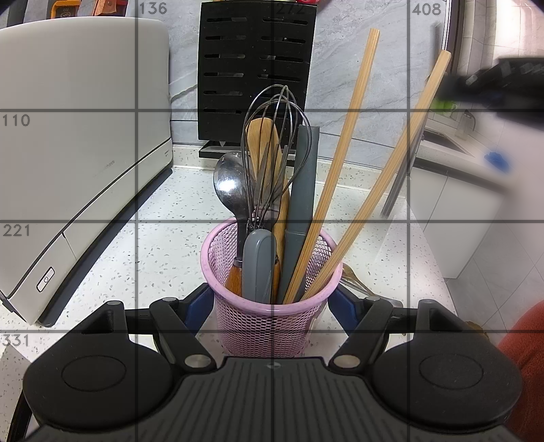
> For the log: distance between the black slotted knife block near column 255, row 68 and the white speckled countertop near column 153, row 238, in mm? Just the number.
265
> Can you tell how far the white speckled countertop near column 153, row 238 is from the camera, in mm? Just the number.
294
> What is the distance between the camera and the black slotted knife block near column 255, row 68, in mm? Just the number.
299
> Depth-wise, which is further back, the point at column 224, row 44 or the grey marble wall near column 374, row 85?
grey marble wall near column 374, row 85
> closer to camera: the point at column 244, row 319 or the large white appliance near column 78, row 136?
point at column 244, row 319
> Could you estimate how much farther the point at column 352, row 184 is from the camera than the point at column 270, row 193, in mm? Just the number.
281
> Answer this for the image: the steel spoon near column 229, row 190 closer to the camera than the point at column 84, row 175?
yep
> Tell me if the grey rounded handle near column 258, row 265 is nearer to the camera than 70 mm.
nope
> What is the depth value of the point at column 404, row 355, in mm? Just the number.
58
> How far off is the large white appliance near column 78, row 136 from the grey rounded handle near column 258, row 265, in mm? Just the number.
229
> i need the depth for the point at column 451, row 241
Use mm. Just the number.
1069
